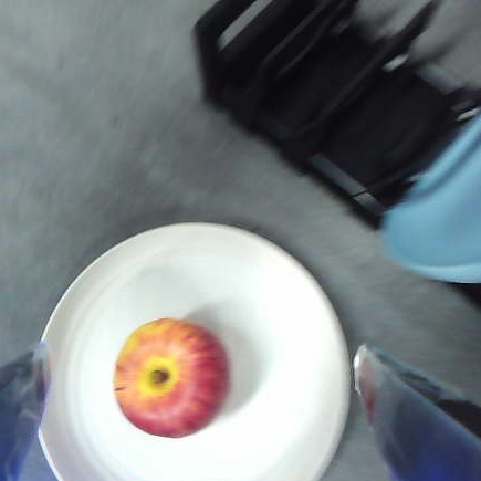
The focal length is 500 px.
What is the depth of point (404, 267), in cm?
34.4
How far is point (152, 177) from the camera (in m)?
0.383
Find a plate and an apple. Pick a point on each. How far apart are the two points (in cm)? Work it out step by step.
Plate: at (218, 276), depth ≈ 35.2 cm
Apple: at (171, 364), depth ≈ 27.6 cm
Difference across the image ≈ 5.4 cm
Depth difference = 35.2 - 27.6 = 7.6 cm
Straight-line distance = √(difference across the image² + depth difference²) = √(5.4² + 7.6²) = 9.3 cm
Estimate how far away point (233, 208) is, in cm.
37.0
